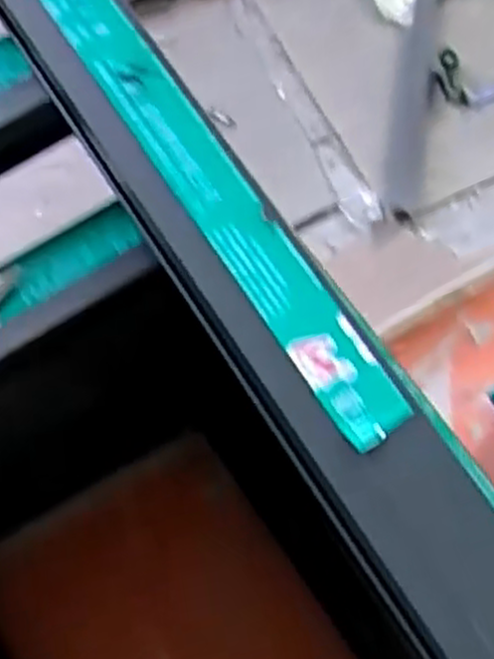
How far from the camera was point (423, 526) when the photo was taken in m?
0.388

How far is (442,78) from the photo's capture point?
1238 millimetres

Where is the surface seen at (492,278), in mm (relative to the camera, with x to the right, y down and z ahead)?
(331, -67, 1090)

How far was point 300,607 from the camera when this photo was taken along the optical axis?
898mm

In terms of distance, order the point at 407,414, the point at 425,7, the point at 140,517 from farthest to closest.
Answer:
the point at 425,7 > the point at 140,517 > the point at 407,414

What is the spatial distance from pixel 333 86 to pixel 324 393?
0.907 m

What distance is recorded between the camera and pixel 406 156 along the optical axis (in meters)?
1.244

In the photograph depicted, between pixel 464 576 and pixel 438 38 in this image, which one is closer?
pixel 464 576

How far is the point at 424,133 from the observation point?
1.235m

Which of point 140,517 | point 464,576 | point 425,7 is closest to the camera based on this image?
point 464,576

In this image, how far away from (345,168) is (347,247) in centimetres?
11.1

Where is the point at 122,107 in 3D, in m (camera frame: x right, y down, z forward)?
(-0.078, -0.138, 0.506)

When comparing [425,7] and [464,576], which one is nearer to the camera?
[464,576]

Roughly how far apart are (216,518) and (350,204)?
0.501 m

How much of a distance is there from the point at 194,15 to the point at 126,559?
33.04 inches

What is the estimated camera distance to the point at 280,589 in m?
0.904

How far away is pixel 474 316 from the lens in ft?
3.549

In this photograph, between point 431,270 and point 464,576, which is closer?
point 464,576

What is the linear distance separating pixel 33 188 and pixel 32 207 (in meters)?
0.031

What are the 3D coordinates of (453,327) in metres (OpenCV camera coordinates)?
(0.276, -0.001, 1.073)

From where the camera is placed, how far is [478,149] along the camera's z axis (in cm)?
121.4

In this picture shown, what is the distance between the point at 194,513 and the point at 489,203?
23.85 inches

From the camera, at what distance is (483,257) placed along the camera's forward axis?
1.128 m
